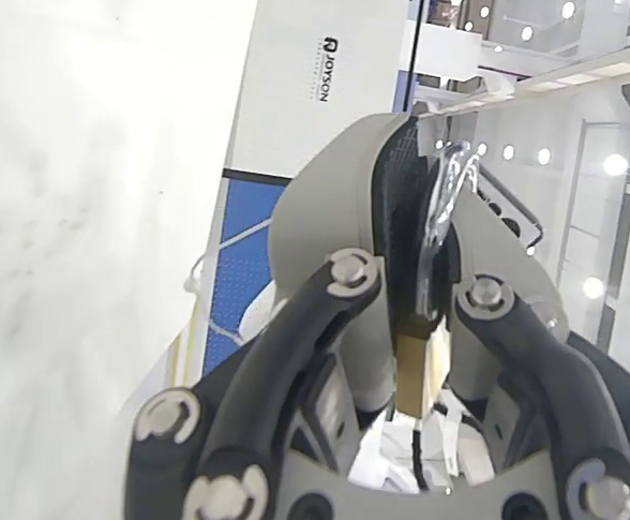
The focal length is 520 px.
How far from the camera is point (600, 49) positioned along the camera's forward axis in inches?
247.27

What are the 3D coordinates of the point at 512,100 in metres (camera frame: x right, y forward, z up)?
(3.296, 8.004, 2.658)

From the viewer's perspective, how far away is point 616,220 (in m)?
6.96

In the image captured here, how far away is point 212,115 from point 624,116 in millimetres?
7845

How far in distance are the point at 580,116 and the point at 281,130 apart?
612.7 cm

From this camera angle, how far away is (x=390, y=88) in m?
3.08

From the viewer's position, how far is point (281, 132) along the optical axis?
3.20 meters

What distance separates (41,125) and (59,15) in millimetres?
54

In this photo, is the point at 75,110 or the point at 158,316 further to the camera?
the point at 158,316

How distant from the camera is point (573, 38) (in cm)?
665.1

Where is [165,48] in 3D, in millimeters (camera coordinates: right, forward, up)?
(-117, 404, 163)

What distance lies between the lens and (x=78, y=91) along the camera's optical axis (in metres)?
0.30

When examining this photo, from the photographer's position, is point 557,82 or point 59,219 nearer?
point 59,219

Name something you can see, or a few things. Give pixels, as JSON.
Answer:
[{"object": "shackle", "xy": [447, 194]}]

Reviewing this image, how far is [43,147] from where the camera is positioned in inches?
10.99

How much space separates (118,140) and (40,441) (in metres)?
0.20

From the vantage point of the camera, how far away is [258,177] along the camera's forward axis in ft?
10.73

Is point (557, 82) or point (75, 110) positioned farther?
point (557, 82)
